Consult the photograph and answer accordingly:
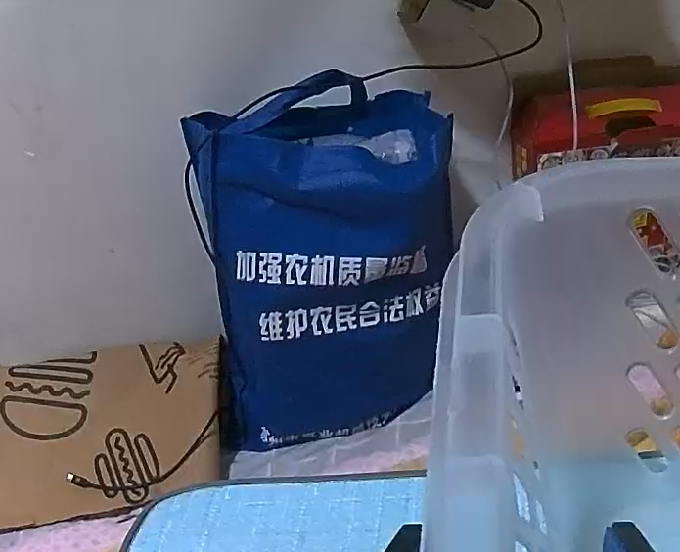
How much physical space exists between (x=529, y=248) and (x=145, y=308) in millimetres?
698

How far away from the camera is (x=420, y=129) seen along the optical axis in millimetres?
699

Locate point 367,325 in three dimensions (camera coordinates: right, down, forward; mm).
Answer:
(27, 48, 709)

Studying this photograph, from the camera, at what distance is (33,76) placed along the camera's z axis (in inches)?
27.02

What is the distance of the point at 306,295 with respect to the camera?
689 millimetres

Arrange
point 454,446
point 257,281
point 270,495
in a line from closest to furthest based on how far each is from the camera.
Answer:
point 454,446
point 270,495
point 257,281

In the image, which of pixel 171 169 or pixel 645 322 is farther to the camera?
pixel 171 169

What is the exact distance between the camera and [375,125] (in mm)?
720

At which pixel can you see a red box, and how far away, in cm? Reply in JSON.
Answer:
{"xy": [615, 123], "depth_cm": 79.7}

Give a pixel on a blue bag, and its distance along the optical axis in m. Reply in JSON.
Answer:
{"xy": [332, 260], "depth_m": 0.678}

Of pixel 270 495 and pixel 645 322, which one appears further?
pixel 270 495

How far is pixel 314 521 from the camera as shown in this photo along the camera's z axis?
0.273 meters

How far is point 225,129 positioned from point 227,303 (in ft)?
0.555

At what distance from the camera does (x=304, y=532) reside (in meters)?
0.269

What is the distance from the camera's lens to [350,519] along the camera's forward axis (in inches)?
10.65

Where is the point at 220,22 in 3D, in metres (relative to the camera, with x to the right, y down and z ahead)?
(-0.130, -0.257, 0.705)

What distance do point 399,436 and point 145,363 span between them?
30.5cm

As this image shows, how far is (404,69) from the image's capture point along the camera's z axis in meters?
0.765

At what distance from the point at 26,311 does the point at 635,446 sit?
0.742 m
